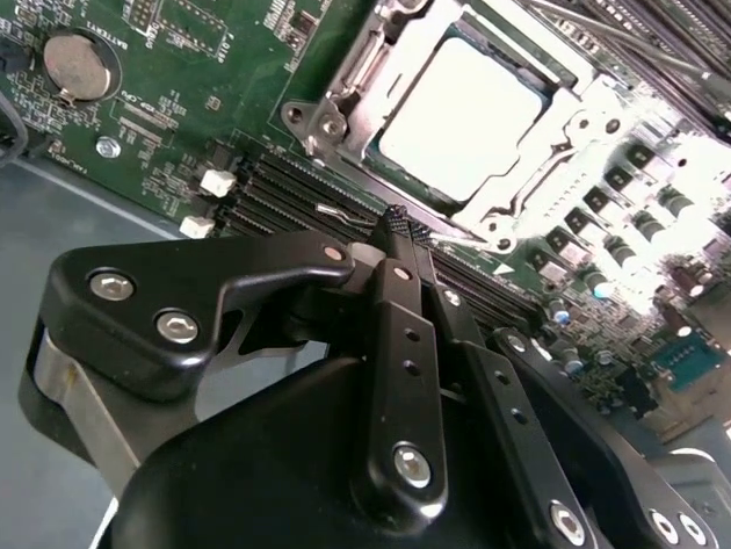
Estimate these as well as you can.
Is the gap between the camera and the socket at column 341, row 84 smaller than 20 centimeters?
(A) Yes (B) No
(A) Yes

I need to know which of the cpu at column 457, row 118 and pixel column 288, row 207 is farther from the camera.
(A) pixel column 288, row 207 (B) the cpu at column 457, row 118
(A) pixel column 288, row 207

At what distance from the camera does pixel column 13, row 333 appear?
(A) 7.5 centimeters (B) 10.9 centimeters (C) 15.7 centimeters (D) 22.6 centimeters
(D) 22.6 centimeters

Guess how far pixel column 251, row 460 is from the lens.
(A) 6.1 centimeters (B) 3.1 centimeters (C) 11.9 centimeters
(A) 6.1 centimeters

